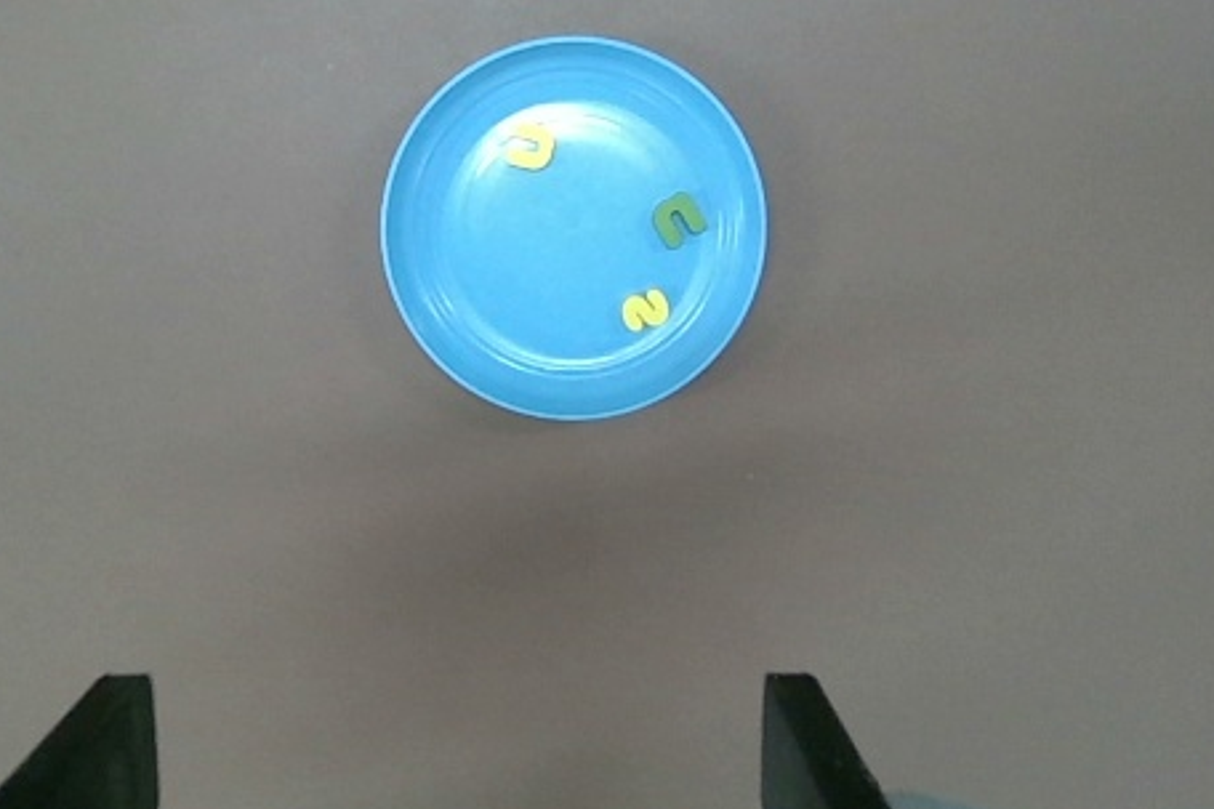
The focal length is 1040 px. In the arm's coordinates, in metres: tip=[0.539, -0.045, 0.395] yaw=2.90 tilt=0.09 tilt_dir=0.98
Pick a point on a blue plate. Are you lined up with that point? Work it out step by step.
Blue plate: pixel (520, 299)
Going straight down, the gripper lands at: (530, 296)
Offset right in the picture ~ -0.006 m
Offset up in the picture ~ -0.001 m
Picture right, in the arm's axes = (cos(yaw), sin(yaw)) = (cos(2.90), sin(2.90)) = (-0.971, 0.239)
Picture up, in the arm's axes = (-sin(yaw), cos(yaw)) = (-0.239, -0.971)
Move = offset right * picture right + offset up * picture up = -0.006 * (-0.971, 0.239) + (-0.001) * (-0.239, -0.971) = (0.006, 0.000) m
New position = tip + move = (0.539, -0.045) + (0.006, 0.000) = (0.545, -0.045) m
Length of the move = sqrt(0.006**2 + 0.000**2) = 0.006 m
Lined up (within 0.02 m)? 0.006 < 0.02, so yes
